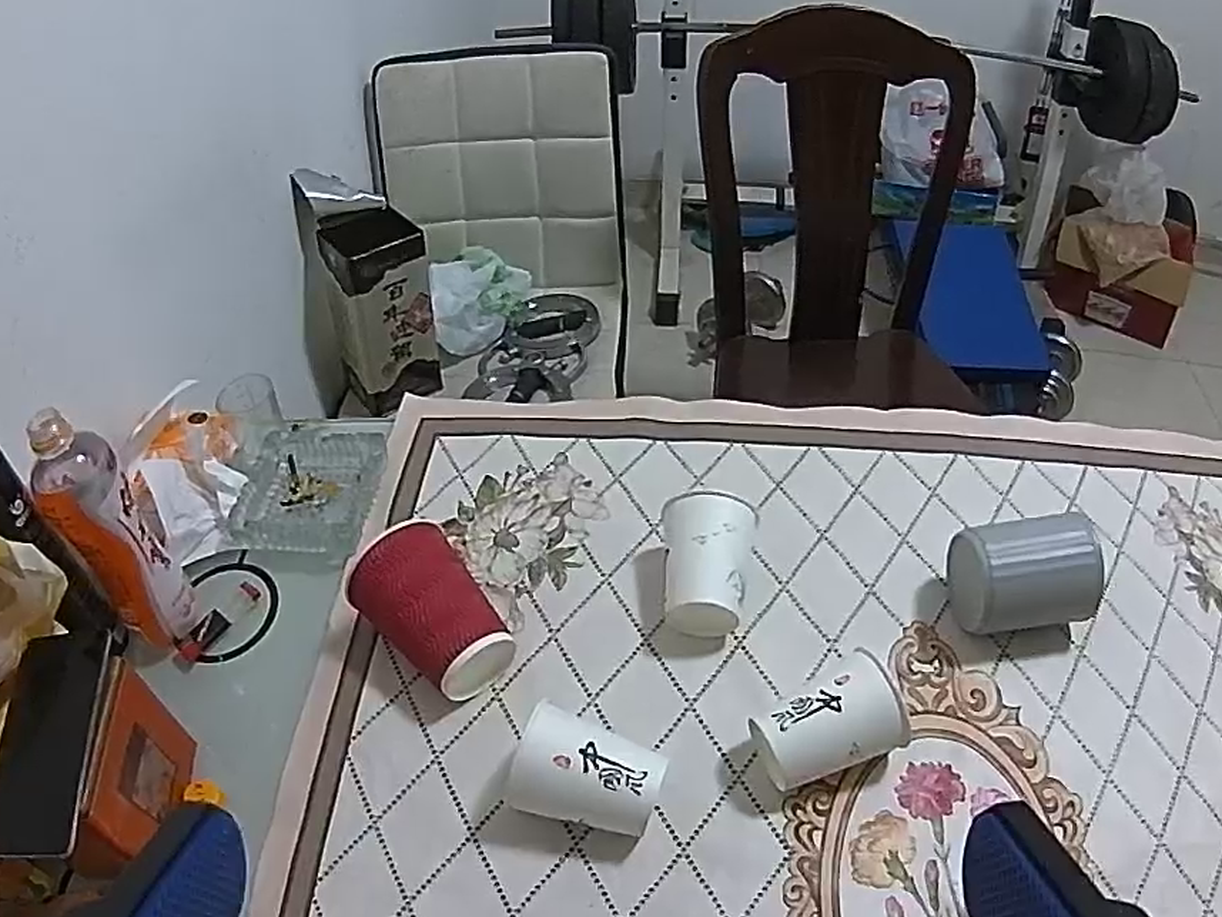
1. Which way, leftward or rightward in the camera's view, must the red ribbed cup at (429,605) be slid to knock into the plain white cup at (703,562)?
rightward
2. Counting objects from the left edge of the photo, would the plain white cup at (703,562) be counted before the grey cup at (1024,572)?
yes
